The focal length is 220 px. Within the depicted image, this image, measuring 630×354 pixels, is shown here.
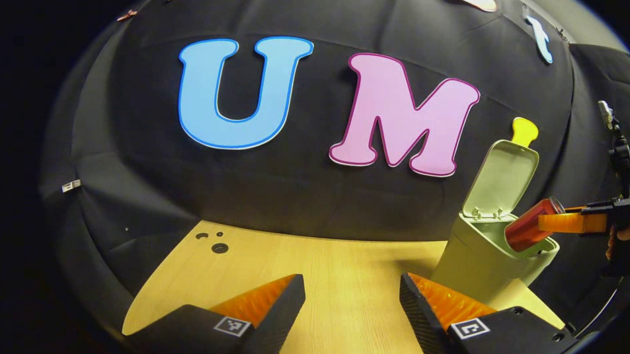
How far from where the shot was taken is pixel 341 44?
1.240 ft

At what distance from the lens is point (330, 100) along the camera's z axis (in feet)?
1.435

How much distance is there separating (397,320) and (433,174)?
0.432m

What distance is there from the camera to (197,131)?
45.4 centimetres

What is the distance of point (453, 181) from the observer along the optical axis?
1.666ft

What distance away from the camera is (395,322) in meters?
0.333

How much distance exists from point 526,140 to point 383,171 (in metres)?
0.535

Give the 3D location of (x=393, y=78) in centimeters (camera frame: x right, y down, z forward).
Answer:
(16.4, -25.5, 40.6)

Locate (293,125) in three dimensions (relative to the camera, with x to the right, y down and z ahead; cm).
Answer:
(-5.2, -13.0, 46.5)

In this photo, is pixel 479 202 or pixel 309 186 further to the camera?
pixel 309 186

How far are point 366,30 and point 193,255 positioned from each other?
78.6 centimetres

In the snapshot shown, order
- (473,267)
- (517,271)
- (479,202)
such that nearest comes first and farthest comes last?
(517,271), (473,267), (479,202)

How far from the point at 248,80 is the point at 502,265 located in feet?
2.021

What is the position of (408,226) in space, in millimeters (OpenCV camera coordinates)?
(287, 177, 592)

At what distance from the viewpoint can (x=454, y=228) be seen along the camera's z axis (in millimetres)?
345

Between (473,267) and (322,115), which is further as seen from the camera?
(322,115)

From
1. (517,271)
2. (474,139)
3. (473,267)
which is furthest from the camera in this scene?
(474,139)

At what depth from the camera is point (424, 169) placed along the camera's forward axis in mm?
499

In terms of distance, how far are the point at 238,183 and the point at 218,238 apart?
0.225 meters

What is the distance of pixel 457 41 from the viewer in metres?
0.346

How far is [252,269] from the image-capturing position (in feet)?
1.618

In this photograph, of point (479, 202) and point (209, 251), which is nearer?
point (479, 202)

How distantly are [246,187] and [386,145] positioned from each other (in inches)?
14.99
